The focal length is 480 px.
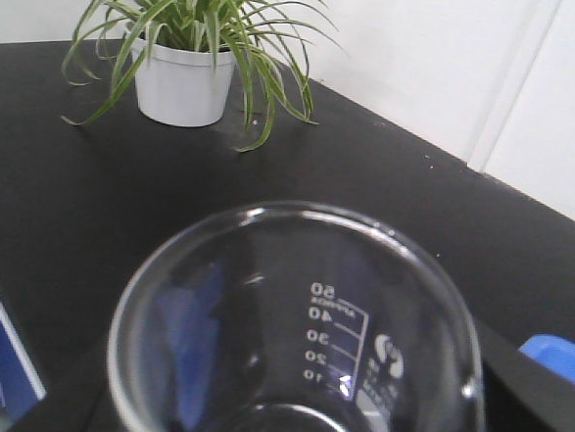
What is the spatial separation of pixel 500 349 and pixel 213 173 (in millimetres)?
639

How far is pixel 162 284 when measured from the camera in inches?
3.92

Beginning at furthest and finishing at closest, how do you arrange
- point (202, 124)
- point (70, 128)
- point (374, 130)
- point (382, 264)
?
point (374, 130) > point (202, 124) > point (70, 128) > point (382, 264)

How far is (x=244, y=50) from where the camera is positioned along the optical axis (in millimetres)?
706

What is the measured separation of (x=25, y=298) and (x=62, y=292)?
0.031 meters

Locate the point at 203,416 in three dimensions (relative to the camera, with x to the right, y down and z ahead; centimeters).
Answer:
(-1.8, 4.3, 10.6)

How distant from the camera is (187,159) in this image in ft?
2.399

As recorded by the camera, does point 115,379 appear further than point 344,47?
No

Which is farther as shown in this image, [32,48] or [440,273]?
[32,48]

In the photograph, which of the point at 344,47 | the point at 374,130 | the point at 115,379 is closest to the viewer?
the point at 115,379

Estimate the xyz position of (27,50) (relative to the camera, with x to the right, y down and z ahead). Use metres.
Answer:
(-0.518, -0.332, 0.964)

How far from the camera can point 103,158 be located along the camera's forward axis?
27.13 inches

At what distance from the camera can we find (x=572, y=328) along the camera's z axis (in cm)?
57.9

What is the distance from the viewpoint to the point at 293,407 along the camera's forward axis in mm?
120

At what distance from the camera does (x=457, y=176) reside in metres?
0.851

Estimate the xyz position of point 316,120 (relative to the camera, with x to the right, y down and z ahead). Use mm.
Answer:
(58, -186, 939)

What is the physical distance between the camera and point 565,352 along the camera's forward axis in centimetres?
49.5

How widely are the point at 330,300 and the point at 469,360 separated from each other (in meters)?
0.035

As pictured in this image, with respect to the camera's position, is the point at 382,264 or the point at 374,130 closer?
the point at 382,264

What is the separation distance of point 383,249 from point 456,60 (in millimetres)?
862

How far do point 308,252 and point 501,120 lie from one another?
0.828 meters

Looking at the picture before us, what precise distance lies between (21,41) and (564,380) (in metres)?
1.136

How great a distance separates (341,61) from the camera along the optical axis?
1061 mm
